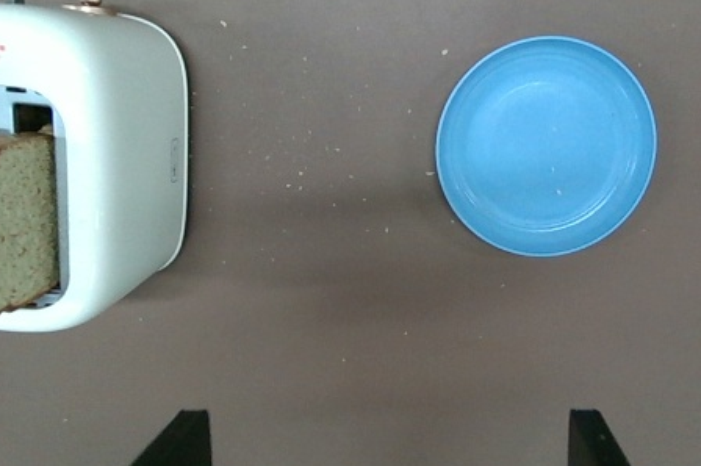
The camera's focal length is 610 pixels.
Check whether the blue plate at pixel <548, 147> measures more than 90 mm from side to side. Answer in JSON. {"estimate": true}
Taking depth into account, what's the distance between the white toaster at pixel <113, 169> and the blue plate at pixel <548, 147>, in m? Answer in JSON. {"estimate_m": 0.358}
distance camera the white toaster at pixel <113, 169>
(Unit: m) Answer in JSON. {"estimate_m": 0.413}
